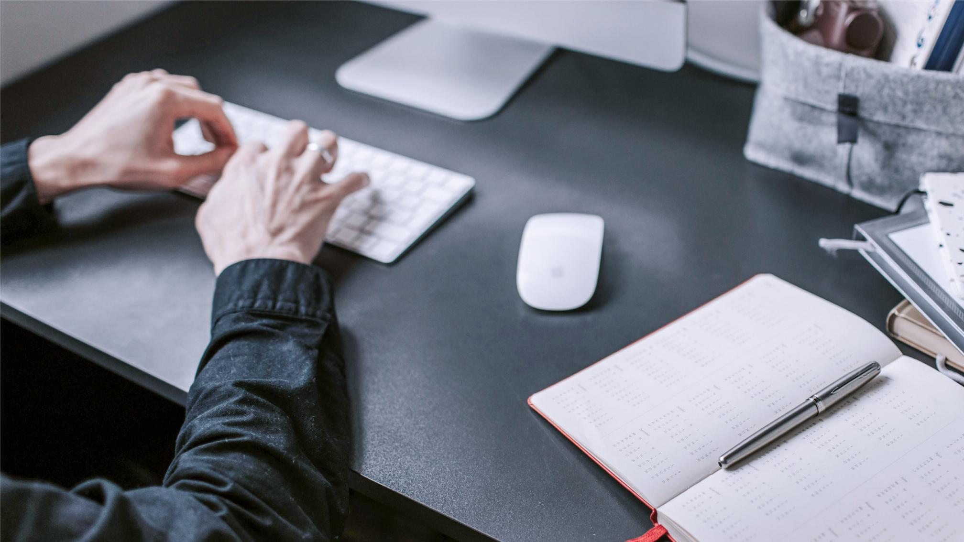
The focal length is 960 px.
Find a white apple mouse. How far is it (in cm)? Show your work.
Location: (559, 260)
Endpoints: (541, 308), (577, 213)
Apparent size = √((577 - 541)² + (308 - 213)²) = 102 px
Physical size ≈ 7.9 cm
Distance from the camera = focal length · physical size / apparent size = 960 · 7.9 / 102 = 74.4 cm
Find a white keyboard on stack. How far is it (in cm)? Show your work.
Location: (363, 210)
Endpoints: (177, 129), (443, 216)
Apparent size = √((443 - 177)² + (216 - 129)²) = 280 px
Physical size ≈ 24.4 cm
Distance from the camera = focal length · physical size / apparent size = 960 · 24.4 / 280 = 83.7 cm
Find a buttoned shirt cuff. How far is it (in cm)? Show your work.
Location: (273, 289)
Endpoints: (215, 288), (331, 291)
Apparent size = √((331 - 215)² + (291 - 288)²) = 116 px
Physical size ≈ 8.5 cm
Distance from the camera = focal length · physical size / apparent size = 960 · 8.5 / 116 = 70.3 cm
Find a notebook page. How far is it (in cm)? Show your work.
Location: (706, 382)
Endpoints: (576, 440), (860, 318)
Apparent size = √((860 - 576)² + (440 - 318)²) = 309 px
Physical size ≈ 20.8 cm
Distance from the camera = focal length · physical size / apparent size = 960 · 20.8 / 309 = 64.6 cm
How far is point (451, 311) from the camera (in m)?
0.736
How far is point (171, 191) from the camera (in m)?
0.874
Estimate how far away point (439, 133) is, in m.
0.933
